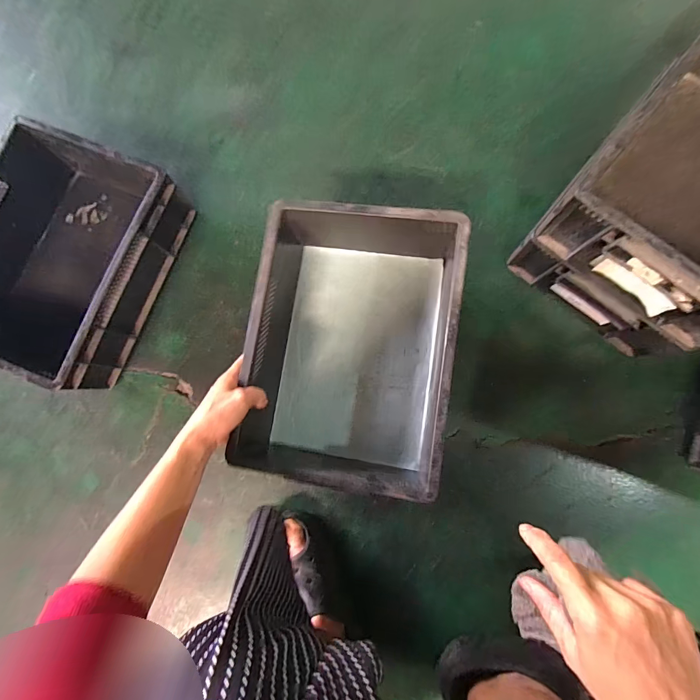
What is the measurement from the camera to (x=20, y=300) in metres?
0.626

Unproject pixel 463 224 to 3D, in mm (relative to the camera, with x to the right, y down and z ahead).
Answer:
(134, -149, 439)

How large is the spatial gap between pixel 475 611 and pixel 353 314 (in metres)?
0.473

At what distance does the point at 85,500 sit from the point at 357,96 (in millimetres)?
835

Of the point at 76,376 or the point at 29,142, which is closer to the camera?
the point at 76,376

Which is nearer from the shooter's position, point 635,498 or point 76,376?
point 76,376

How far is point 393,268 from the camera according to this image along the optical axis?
0.556 m

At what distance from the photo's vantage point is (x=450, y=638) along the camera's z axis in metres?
0.539

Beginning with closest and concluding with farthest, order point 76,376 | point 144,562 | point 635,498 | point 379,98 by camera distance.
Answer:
point 144,562 → point 76,376 → point 635,498 → point 379,98

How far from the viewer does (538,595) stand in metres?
0.290

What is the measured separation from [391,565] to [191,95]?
0.874m

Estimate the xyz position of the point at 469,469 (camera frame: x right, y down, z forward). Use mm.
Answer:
(188, 189, 583)

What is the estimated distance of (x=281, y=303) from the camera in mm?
557

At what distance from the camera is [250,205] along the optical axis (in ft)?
2.099

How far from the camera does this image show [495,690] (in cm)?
48.6

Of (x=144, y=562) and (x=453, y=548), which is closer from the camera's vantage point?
(x=144, y=562)

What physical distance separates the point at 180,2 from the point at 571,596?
3.529ft

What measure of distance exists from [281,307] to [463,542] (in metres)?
0.455

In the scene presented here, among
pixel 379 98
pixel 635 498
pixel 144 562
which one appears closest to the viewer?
pixel 144 562

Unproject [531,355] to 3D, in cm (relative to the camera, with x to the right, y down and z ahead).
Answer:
(28.7, 0.9, 58.4)

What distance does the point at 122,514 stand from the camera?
34.5 centimetres

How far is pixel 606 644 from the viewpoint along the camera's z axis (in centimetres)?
23.1

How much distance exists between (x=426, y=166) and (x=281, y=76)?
0.321 metres
